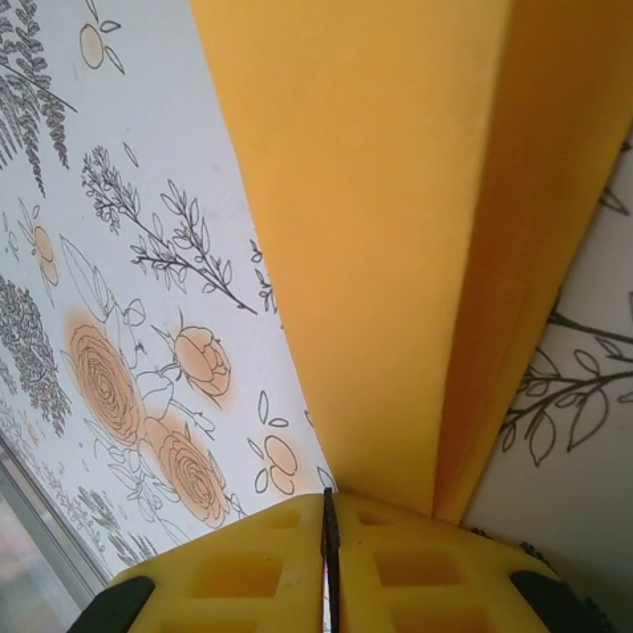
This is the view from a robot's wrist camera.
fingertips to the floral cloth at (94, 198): 9 cm
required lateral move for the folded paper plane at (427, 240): right
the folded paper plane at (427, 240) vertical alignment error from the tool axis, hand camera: 5 cm up
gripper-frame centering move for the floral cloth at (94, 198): 5 cm left, 5 cm up
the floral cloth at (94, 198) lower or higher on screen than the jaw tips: higher
